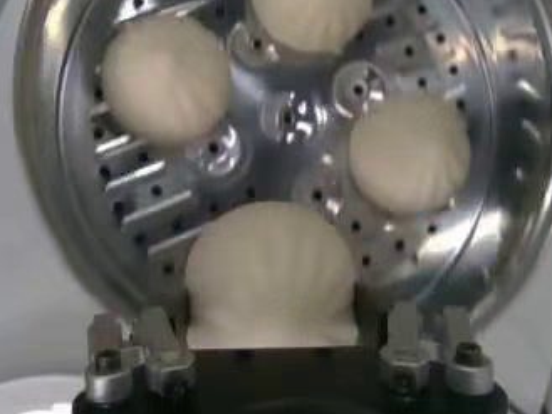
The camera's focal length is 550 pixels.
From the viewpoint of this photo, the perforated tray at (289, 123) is 35 centimeters away.
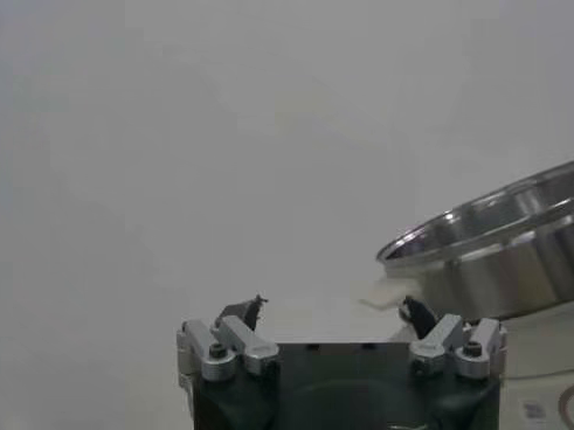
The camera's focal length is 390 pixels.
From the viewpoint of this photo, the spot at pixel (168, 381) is 69 centimeters away.
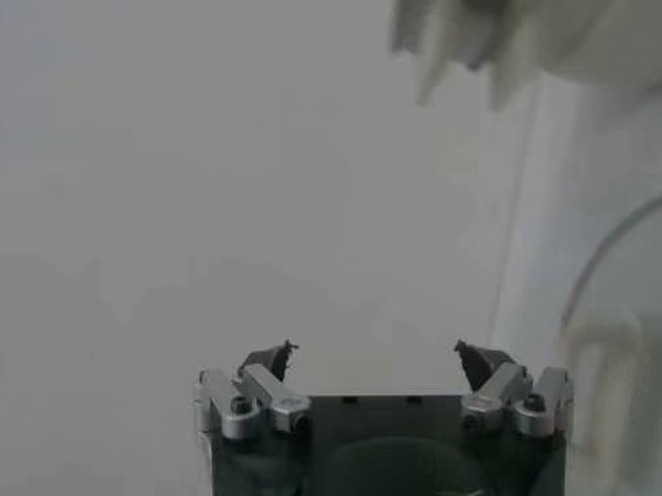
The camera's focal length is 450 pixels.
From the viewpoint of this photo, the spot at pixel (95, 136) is 67 centimeters away.
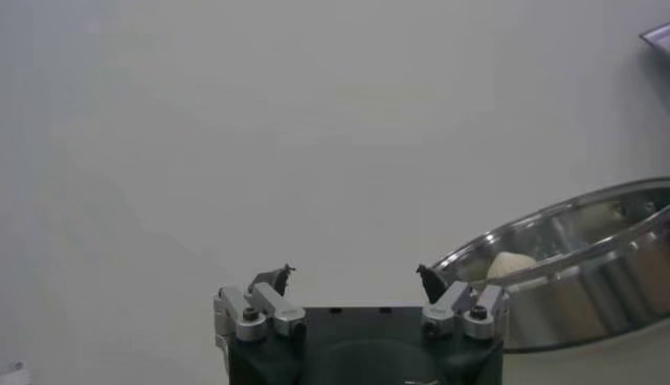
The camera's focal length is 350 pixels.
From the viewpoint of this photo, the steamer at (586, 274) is 27 centimeters away.
